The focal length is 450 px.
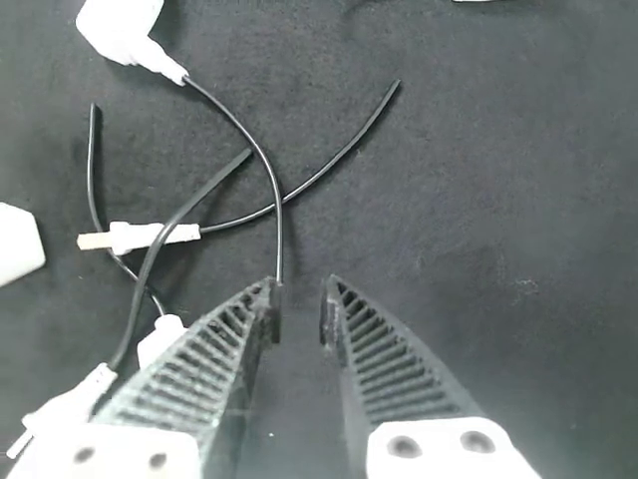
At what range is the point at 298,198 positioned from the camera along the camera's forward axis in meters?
0.220

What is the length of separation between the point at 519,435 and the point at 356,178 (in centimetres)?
13.0

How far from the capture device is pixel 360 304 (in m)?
0.120

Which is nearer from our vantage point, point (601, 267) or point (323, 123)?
point (601, 267)

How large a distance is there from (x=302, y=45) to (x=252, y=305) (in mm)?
172

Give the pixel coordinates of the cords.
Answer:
[273,180]

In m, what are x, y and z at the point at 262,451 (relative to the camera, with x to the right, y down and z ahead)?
(-0.021, 0.091, 0.190)

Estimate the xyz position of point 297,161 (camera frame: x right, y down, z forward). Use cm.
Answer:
(-0.8, -3.6, 22.5)

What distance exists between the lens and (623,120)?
214 mm

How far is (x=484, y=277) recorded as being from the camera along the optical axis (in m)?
0.201

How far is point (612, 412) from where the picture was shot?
0.182m

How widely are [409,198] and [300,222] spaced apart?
53mm

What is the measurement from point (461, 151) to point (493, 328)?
0.084 m

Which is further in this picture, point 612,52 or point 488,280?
point 612,52

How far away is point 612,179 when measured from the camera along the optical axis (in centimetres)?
20.7

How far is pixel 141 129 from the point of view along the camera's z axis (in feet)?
0.784

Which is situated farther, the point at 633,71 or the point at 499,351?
the point at 633,71

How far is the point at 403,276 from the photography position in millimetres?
205
